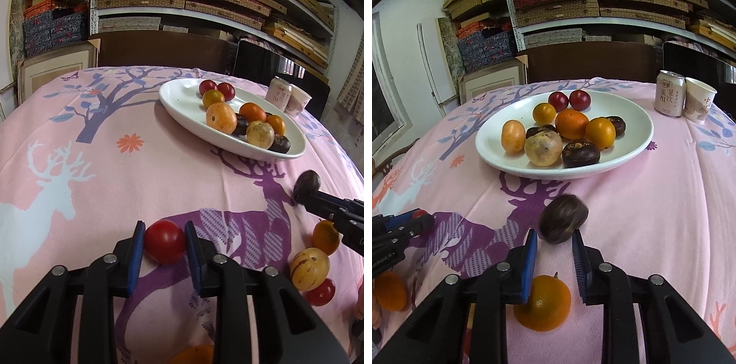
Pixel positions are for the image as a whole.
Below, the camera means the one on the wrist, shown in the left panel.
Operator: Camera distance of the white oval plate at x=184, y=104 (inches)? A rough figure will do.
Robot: About 11 in
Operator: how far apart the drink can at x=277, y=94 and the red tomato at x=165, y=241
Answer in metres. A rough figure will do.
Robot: About 0.46 m
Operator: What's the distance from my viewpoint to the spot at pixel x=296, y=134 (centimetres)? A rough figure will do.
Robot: About 25 cm
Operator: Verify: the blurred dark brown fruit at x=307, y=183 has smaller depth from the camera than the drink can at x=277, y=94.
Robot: Yes
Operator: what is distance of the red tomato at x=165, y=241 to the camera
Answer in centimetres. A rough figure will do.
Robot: About 10 cm
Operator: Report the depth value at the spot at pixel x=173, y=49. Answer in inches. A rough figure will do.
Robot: About 33 in
